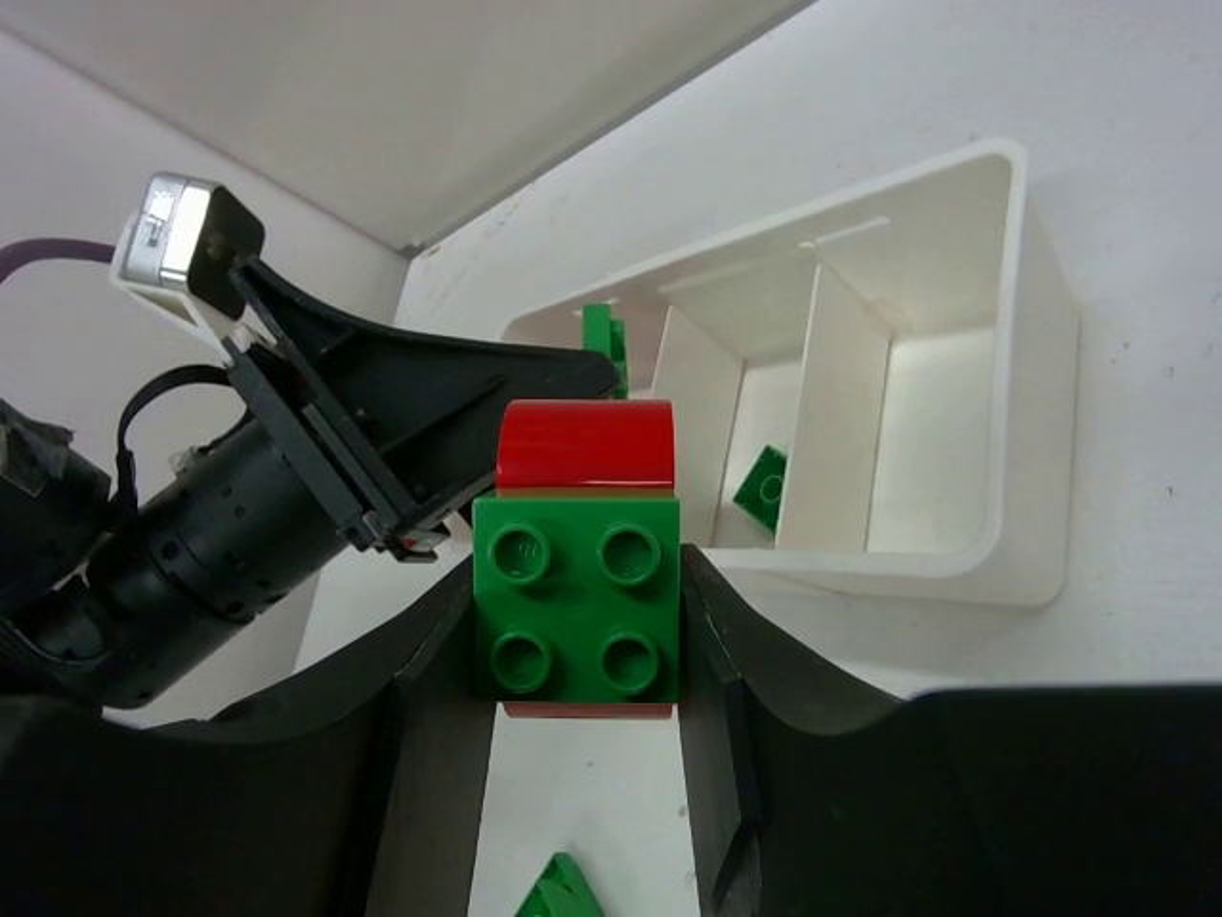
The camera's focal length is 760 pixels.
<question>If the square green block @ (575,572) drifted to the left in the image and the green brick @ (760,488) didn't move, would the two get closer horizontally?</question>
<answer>no</answer>
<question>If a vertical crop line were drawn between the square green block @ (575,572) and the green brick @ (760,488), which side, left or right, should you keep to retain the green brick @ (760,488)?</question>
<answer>right</answer>
